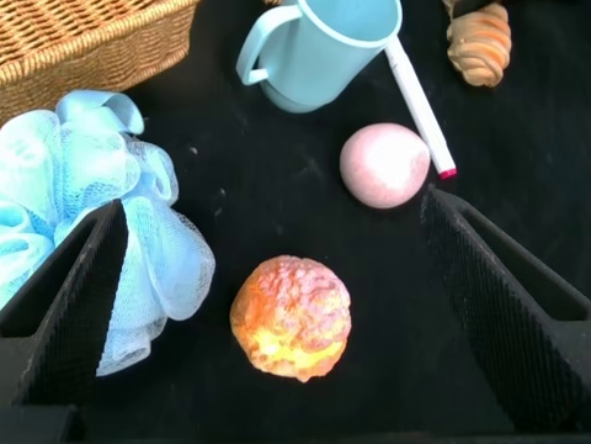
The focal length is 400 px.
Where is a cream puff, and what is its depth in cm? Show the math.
Location: (292, 316)
Edge pixels: (276, 375), (306, 258)
Span in pixels = sqrt((306 - 276)^2 + (375 - 258)^2) = 121 px
True span ≈ 7.4 cm
Depth = focal length * true span / span in pixels = 400 * 7.4 / 121 = 24.5 cm
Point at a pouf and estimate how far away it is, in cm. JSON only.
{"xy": [15, 234], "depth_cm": 14.7}
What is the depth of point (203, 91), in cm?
31.1
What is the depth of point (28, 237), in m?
0.149
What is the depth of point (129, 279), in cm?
16.8
